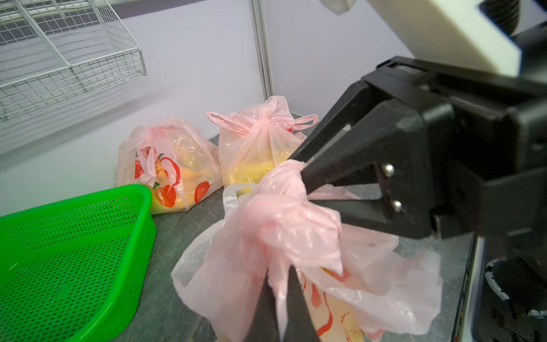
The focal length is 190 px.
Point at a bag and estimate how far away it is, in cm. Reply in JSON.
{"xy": [168, 159], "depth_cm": 42.1}
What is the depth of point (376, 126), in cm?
8.1
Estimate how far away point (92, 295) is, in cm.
34.3
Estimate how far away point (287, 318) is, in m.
0.06
